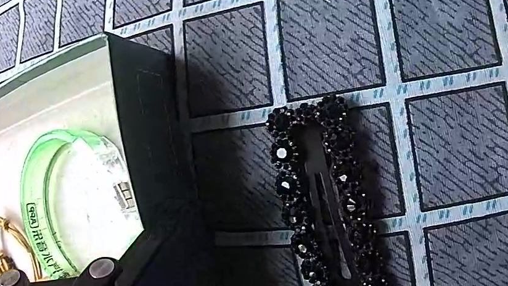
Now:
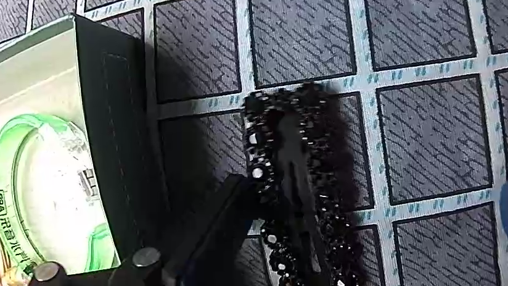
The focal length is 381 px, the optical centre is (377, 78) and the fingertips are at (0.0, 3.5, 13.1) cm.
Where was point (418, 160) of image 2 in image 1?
[447, 167]
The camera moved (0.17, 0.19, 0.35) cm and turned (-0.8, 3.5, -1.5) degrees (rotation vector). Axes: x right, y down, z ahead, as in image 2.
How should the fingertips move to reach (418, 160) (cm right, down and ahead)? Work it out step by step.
Same point in image 1: (447, 167)
Lens distortion: small
Corrected for the turn = (447, 167) rotated by (0.8, -3.5, 1.5) degrees = (421, 162)
Shift in x = 421 - 418 = 3 px, too small to triangulate
Estimated depth ≈ 12.2 cm
Right of the camera = (x - centre x) × depth / focal length = (418 - 377) × 12.2 / 381 = 1.3 cm
Down from the camera = (y - centre y) × depth / focal length = (160 - 78) × 12.2 / 381 = 2.6 cm
From the fingertips = (right, down, depth) - fingertips = (1.3, 2.6, 12.2) - (0.0, 3.5, 13.1) = (1.3, -0.9, -0.9) cm
Between the fingers? maybe
